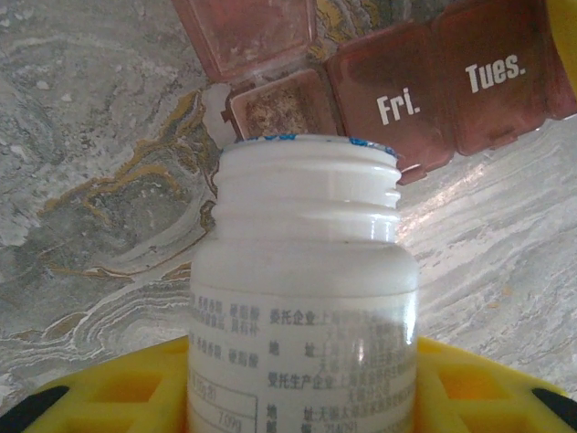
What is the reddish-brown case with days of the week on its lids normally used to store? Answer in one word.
Pills
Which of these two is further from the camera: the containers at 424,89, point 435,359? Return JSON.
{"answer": "containers at 424,89"}
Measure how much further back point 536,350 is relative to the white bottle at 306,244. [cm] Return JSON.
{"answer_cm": 9.5}
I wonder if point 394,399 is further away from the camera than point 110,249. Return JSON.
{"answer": false}
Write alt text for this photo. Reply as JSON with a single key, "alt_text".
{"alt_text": "A white plastic bottle with a Chinese label between yellow gripper fingers, with a reddish-brown weekly pill organizer on a marbled surface behind it."}
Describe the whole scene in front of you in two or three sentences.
A white plastic bottle with no cap and a label printed in Chinese stands between your yellow gripper fingers. Behind it, a reddish-brown organizer with compartments, two of them marked 'Fri.' and 'Tues.', lies on a surface with a grey, white and gold marbled pattern. One of the organizer's lids is open.
